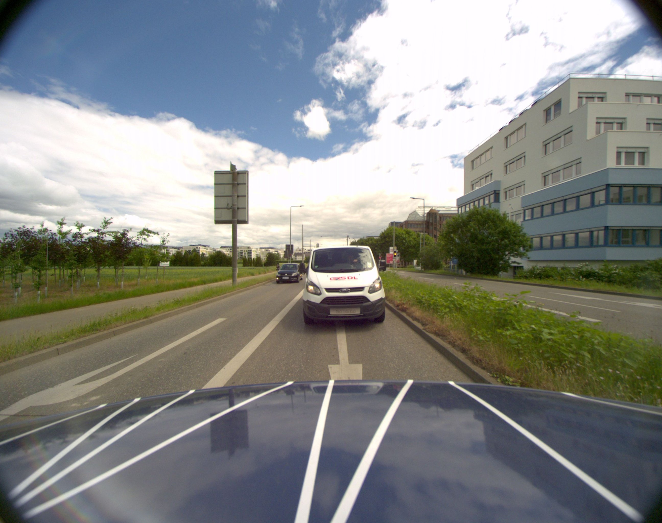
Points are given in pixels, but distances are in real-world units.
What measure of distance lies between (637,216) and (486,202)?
17.2 metres

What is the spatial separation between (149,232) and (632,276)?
36.9 m

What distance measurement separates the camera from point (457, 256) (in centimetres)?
2107

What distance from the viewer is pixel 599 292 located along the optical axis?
33.4ft

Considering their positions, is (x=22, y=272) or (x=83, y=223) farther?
(x=83, y=223)

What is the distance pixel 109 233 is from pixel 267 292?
64.9 ft

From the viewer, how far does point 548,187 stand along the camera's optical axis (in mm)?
26627

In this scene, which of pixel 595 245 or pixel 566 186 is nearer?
pixel 595 245

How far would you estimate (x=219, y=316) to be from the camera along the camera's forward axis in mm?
7344

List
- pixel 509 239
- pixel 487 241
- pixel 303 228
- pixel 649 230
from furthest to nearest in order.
1. pixel 303 228
2. pixel 649 230
3. pixel 487 241
4. pixel 509 239

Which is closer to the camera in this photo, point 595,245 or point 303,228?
point 595,245

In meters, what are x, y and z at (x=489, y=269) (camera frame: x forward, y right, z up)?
(19.29, 13.04, -0.47)

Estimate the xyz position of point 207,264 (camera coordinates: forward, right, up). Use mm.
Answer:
(74461, -40143, -238)

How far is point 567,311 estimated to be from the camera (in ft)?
23.9

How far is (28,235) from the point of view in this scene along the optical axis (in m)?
18.7

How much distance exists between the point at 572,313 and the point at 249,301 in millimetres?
11063

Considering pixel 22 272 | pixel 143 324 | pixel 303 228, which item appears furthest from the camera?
pixel 303 228

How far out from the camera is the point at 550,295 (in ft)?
33.5

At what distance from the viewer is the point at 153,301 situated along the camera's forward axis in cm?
1303

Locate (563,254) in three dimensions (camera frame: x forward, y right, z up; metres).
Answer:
(24.01, 23.89, 1.02)

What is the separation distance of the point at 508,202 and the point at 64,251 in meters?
48.8

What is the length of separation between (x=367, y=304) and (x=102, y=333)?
590cm

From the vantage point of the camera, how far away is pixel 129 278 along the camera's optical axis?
28435mm
